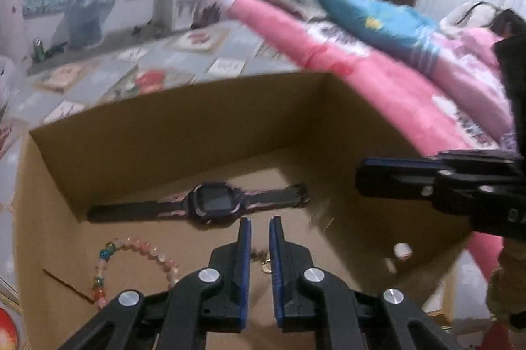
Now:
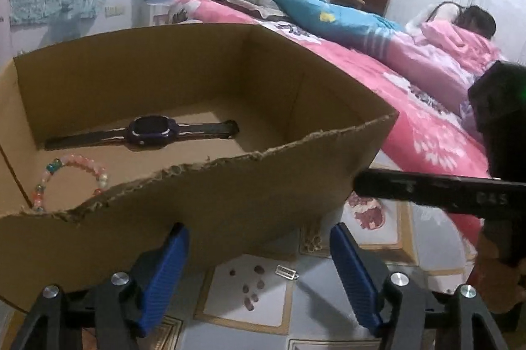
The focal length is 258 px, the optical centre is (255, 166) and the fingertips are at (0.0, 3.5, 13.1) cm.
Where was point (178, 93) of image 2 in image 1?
[236, 149]
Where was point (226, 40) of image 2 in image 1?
[297, 92]
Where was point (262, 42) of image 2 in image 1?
[335, 91]
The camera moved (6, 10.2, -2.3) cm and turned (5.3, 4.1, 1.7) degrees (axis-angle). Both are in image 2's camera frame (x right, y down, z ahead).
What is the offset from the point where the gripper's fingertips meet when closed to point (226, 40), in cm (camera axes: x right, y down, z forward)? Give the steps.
Same point in image 1: (297, 92)
Lens distortion: too large to triangulate
Depth by eye ~ 29.6 cm
Right of the camera ~ -3.7 cm
Down from the camera ~ -15.8 cm
From the fingertips = (right, down, depth) - fingertips = (-3.7, -15.8, 29.6) - (0.0, 3.5, 13.1) = (-3.7, -19.3, 16.5) cm
Would the fingertips close on that exact spot? no
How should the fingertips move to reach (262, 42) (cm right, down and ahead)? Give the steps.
Same point in image 1: (335, 91)
Lens distortion: too large to triangulate
Depth by eye ~ 29.5 cm
Right of the camera ~ 0.8 cm
Down from the camera ~ -15.5 cm
From the fingertips = (right, down, depth) - fingertips = (0.8, -15.5, 29.5) - (0.0, 3.5, 13.1) = (0.8, -19.0, 16.4) cm
Would the fingertips close on that exact spot? no
